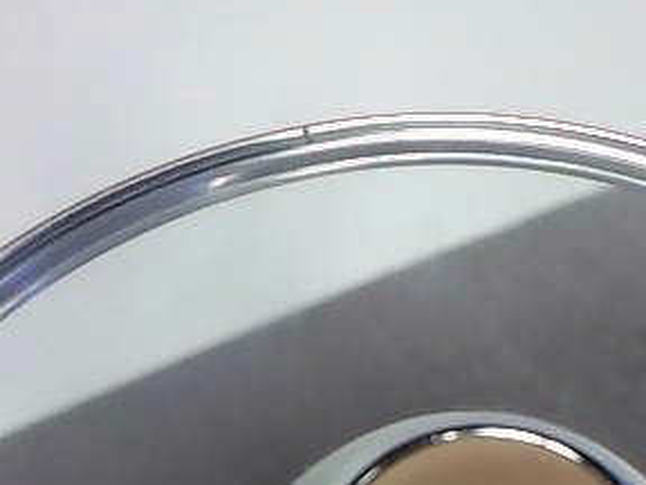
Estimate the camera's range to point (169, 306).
84.3 centimeters
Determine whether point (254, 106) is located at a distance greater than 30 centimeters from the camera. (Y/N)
Y
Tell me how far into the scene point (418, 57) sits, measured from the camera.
79.2 centimeters
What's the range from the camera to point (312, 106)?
78.3 centimeters
